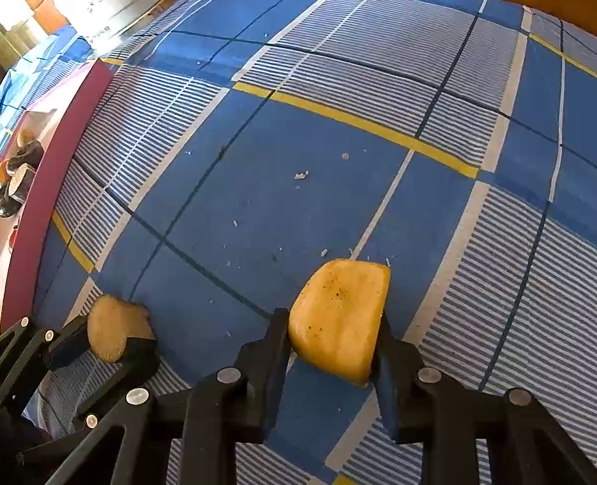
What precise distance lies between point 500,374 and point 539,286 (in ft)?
0.144

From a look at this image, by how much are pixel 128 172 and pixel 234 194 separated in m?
0.092

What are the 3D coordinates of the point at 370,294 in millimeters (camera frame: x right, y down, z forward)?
(23, 17, 98)

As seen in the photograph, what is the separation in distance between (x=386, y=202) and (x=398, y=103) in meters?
0.063

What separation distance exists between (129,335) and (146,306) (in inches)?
1.01

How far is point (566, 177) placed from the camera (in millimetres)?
114

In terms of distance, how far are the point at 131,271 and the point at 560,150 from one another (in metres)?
0.254

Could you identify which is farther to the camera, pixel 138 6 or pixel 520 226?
pixel 138 6

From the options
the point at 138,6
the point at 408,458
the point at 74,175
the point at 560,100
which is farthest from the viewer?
the point at 138,6

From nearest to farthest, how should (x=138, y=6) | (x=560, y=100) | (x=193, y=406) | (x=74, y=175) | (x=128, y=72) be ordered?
(x=193, y=406)
(x=560, y=100)
(x=74, y=175)
(x=128, y=72)
(x=138, y=6)

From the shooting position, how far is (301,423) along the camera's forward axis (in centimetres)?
11.3

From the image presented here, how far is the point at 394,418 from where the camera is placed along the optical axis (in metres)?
0.067

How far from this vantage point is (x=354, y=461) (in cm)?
10.2

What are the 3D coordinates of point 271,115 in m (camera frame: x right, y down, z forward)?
(-0.017, -0.075, 0.171)

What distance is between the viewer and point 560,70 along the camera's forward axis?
0.132 m

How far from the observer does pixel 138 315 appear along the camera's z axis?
13.6 centimetres

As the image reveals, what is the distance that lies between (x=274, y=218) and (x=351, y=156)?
0.050 meters

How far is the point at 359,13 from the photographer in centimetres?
18.9

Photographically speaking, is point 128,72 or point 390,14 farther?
point 128,72

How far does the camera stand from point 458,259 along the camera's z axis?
0.395 ft

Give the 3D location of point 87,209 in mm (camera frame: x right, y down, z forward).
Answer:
(-155, -23, 184)

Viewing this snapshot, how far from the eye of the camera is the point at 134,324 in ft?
0.427

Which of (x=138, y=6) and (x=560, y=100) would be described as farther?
(x=138, y=6)
